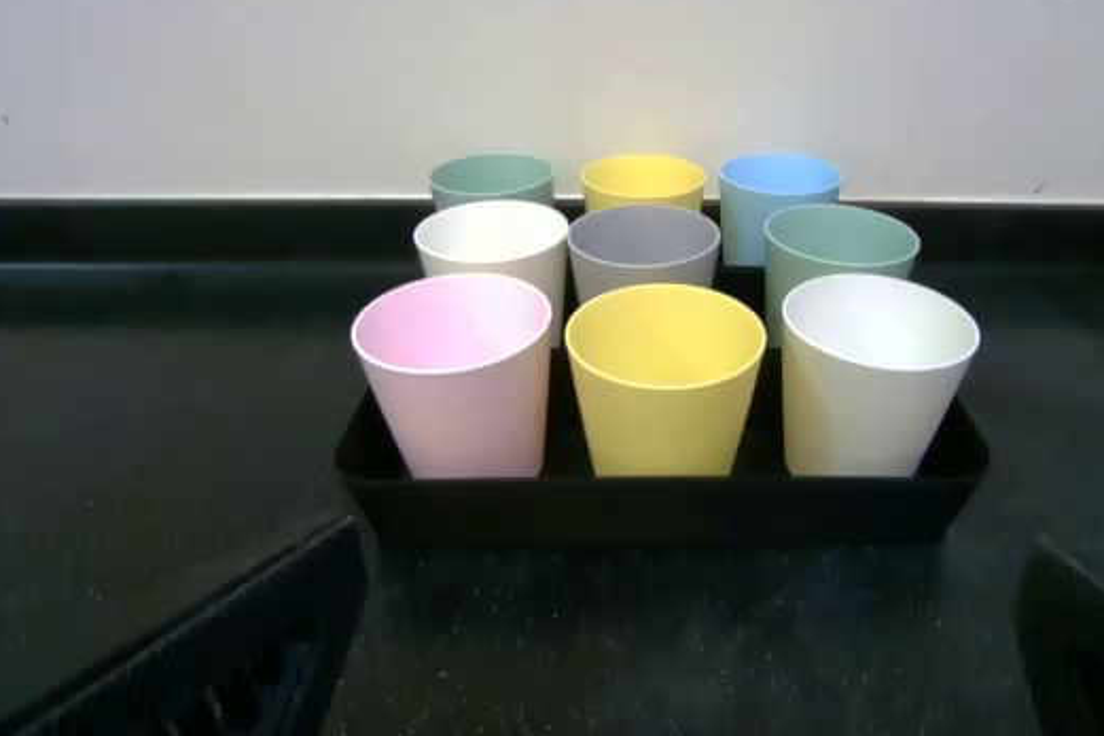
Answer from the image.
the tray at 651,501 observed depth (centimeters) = 26.7
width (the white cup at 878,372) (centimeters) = 6.6
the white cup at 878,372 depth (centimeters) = 24.3
